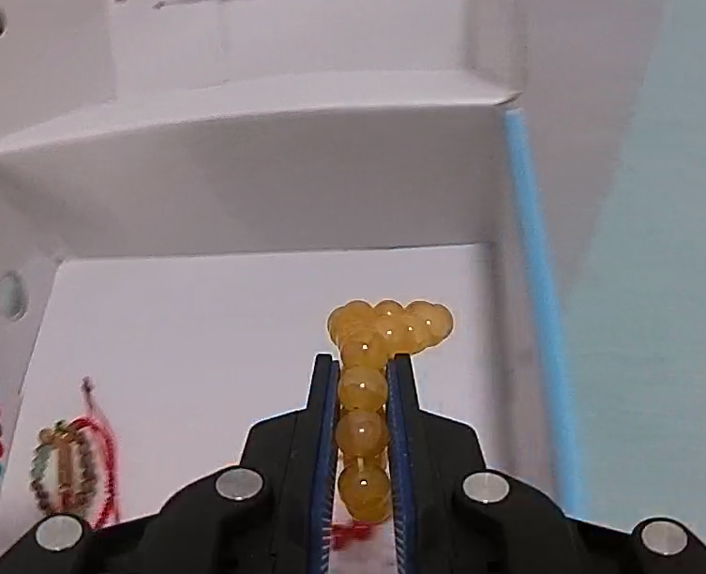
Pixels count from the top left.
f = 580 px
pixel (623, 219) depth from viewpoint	365 mm.
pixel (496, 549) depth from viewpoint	68 mm.
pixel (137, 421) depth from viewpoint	337 mm.
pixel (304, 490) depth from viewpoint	79 mm.
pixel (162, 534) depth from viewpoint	65 mm.
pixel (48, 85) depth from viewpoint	391 mm.
